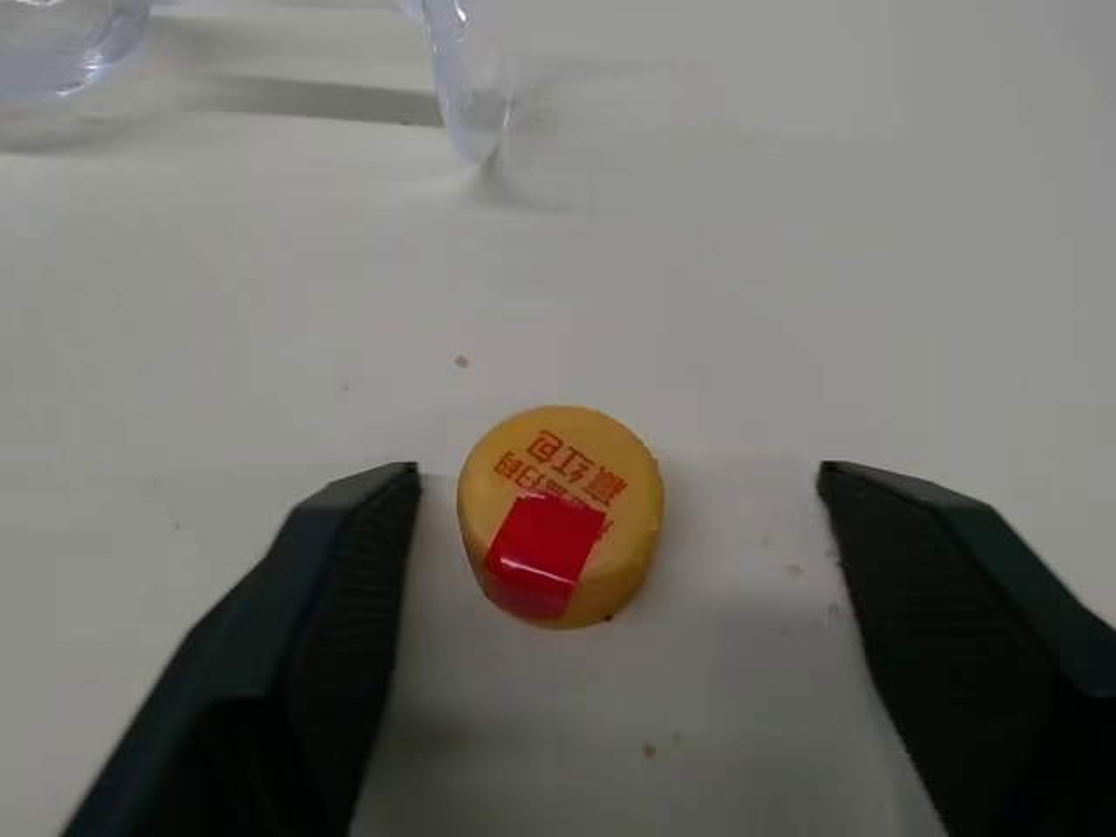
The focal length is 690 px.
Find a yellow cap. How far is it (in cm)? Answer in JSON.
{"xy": [562, 515], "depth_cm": 8.9}
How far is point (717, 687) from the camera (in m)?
0.09
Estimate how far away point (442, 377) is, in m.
0.12
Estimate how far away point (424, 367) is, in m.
0.12
